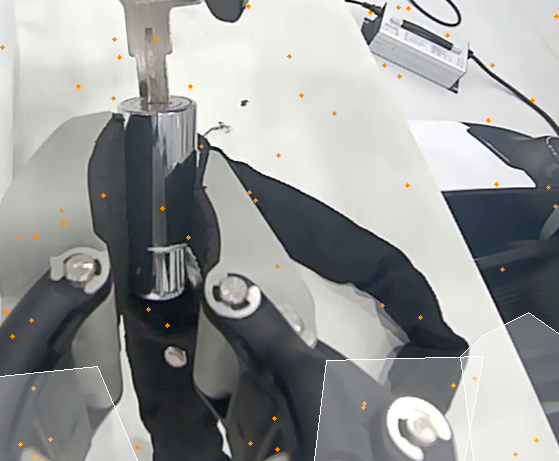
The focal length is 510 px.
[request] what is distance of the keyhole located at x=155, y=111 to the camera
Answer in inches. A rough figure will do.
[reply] 4 in
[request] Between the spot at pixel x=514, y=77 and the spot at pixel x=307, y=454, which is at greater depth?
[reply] The spot at pixel x=514, y=77
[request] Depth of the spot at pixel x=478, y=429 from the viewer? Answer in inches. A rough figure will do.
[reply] 11 in
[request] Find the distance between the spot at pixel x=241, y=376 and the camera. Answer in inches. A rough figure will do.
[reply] 3 in
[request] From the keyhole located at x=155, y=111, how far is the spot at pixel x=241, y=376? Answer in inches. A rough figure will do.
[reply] 2 in
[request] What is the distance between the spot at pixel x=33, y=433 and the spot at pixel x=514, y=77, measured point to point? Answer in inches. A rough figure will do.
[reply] 69 in
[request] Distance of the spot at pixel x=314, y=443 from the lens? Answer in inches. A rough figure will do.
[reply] 3 in
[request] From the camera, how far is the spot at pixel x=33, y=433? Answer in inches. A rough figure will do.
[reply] 3 in
